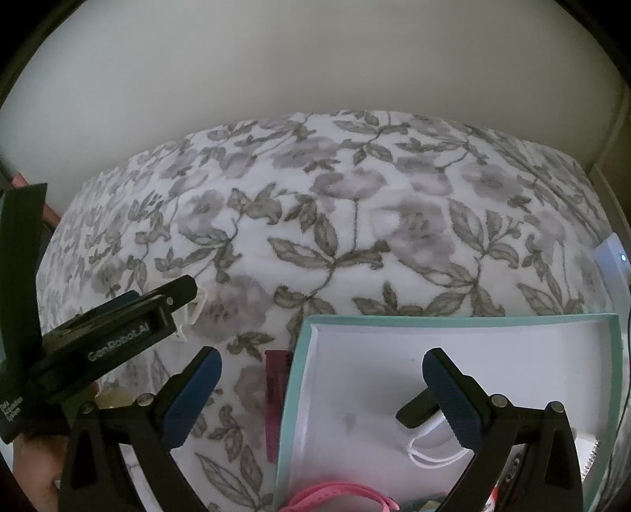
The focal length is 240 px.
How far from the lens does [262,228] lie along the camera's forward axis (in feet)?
0.682

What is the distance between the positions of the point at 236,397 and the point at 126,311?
0.103m

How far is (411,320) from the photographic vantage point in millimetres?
131

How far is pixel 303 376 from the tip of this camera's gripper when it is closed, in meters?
0.026

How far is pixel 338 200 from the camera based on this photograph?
0.202 m

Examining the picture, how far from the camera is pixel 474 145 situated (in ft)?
0.722

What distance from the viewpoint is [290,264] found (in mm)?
188

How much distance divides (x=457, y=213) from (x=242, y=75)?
0.366 meters

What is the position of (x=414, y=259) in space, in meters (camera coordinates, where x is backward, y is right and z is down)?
(-0.174, 0.071, -0.014)

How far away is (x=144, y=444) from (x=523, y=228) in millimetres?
278

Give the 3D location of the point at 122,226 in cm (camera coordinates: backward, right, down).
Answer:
(-27.0, -29.9, -7.7)

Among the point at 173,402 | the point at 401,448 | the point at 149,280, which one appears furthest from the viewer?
the point at 149,280

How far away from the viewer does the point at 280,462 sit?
0.348 feet

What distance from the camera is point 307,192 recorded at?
0.721 feet

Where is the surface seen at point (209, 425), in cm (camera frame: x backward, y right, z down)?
(-14.7, -8.5, 11.3)

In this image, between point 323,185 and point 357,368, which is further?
point 323,185

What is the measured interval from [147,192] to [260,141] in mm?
196

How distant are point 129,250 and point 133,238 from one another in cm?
2.1

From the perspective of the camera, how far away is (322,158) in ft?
0.781

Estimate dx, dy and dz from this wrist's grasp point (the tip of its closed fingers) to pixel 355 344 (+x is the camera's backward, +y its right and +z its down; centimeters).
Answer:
(-2.6, 2.2, 0.7)

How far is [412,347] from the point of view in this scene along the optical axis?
0.483ft

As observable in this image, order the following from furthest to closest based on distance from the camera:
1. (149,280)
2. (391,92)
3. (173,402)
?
1. (391,92)
2. (149,280)
3. (173,402)

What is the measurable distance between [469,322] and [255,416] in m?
0.155

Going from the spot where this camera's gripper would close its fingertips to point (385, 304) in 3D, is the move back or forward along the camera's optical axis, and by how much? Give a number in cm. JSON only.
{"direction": "forward", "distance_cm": 3.5}

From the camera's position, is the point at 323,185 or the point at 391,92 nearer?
the point at 323,185

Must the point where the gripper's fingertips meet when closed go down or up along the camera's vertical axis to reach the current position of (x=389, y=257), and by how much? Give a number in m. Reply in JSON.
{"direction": "up", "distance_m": 0.052}
